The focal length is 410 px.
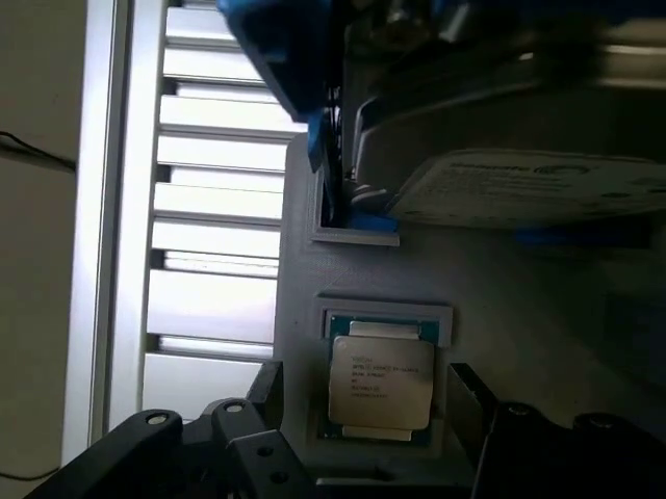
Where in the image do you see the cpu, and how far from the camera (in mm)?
(382,384), 165 mm

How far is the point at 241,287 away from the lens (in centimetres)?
18.6

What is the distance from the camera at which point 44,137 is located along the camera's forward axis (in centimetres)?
101.8

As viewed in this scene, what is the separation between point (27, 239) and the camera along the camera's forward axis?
1024 millimetres

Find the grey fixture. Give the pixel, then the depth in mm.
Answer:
(520,312), 176 mm

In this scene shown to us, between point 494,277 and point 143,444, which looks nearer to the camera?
point 143,444

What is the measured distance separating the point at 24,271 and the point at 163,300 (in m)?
1.10

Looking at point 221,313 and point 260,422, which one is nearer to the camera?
point 260,422

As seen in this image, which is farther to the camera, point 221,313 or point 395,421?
point 221,313

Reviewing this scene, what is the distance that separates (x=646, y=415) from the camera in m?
0.17

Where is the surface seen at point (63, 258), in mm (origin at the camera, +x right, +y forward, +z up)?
(-675, 1020, -10)

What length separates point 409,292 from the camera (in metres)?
0.18

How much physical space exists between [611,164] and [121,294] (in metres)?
0.19

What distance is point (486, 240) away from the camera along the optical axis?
0.576 ft

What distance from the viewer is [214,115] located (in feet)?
0.60

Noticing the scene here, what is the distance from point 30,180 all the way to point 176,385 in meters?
1.10

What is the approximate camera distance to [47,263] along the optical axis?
3.358 feet

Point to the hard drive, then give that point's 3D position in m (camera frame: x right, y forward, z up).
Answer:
[520,187], at (0.037, 0.079, 0.013)

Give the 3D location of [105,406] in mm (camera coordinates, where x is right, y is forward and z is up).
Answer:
(-106, 189, -72)

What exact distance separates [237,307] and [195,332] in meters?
0.02
